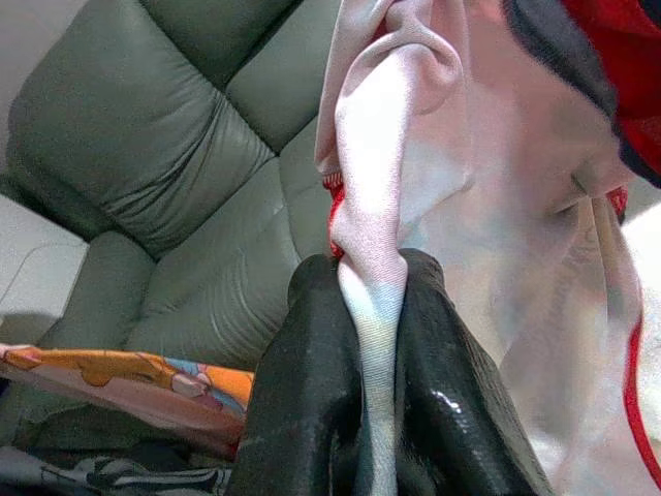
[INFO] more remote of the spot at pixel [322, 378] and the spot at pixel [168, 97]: The spot at pixel [168, 97].
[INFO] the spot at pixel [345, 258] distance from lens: 73 millimetres.
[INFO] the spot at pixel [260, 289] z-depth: 810 millimetres.
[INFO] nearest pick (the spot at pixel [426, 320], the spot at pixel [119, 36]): The spot at pixel [426, 320].
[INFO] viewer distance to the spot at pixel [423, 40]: 84 millimetres.
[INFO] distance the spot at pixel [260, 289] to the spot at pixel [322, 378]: 768 millimetres.
